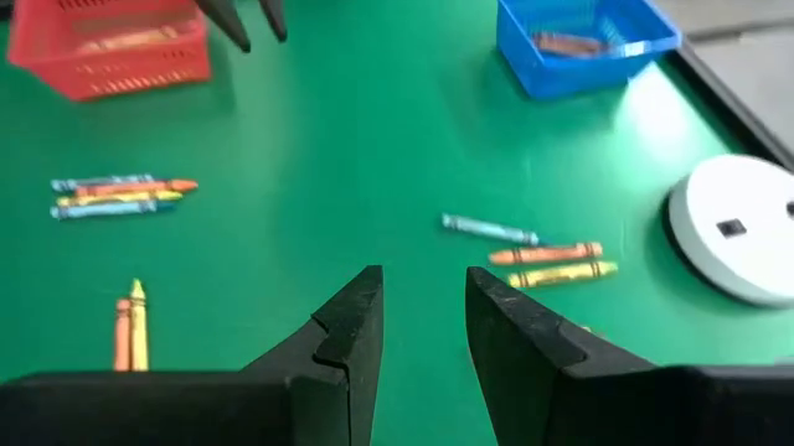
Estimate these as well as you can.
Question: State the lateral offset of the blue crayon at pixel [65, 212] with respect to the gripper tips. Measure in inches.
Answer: left by 10.6 in

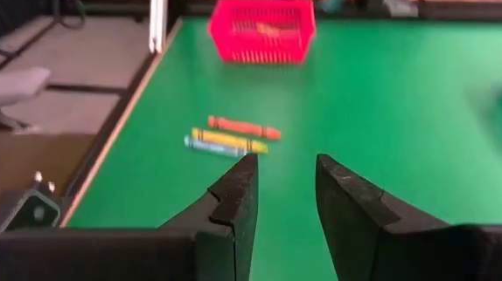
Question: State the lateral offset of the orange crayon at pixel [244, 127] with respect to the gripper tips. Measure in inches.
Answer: left by 1.4 in

